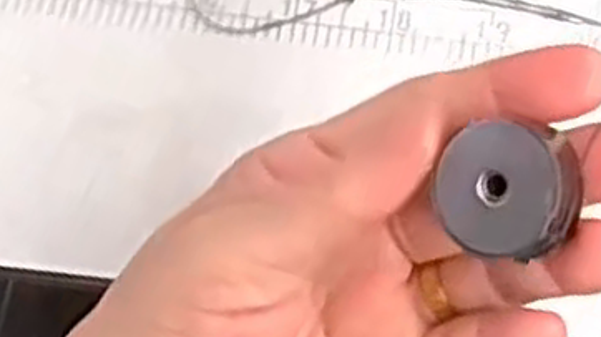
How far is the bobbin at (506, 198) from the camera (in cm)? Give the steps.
Edge pixels: (430, 190), (582, 190)
Actual size ≈ 2.9 cm
Size in the image = 582 − 430 = 152 px
Focal length ≈ 1140 px
Distance = focal length × actual size ÷ size in the image = 1140 × 2.9 ÷ 152 = 21.8 cm
